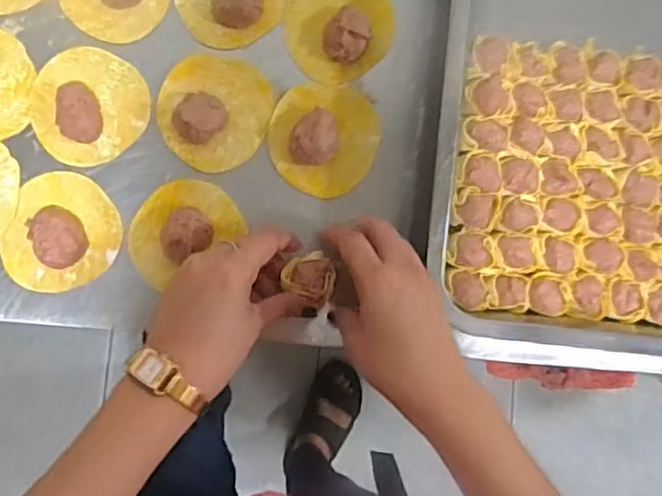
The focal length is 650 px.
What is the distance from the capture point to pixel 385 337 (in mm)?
376

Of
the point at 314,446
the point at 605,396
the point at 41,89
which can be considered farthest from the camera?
the point at 605,396

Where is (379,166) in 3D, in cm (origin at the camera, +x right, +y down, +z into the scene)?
(3.6, -6.1, 47.8)

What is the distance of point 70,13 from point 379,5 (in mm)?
226

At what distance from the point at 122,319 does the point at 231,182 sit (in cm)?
12.3

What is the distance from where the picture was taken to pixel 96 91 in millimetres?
447

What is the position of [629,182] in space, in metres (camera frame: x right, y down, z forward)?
(0.213, -0.048, 0.470)

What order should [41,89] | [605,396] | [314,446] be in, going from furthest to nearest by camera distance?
[605,396] > [314,446] > [41,89]

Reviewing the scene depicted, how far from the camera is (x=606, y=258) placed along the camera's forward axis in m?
0.465

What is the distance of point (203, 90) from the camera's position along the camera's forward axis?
457 millimetres

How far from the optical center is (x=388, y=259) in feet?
1.322

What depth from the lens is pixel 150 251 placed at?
17.86 inches

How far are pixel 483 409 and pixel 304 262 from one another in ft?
0.482

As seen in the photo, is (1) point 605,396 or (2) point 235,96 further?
(1) point 605,396

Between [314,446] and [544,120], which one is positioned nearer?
[544,120]

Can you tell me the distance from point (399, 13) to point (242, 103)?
0.457 feet

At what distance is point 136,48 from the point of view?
0.452m

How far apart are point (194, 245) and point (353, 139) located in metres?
0.140

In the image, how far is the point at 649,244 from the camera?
0.475m

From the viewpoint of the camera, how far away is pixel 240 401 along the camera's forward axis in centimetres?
123.4

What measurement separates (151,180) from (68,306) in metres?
0.105

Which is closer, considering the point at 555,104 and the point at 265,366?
the point at 555,104

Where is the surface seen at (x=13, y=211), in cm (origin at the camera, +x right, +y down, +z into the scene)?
(-22.1, -2.5, 44.0)
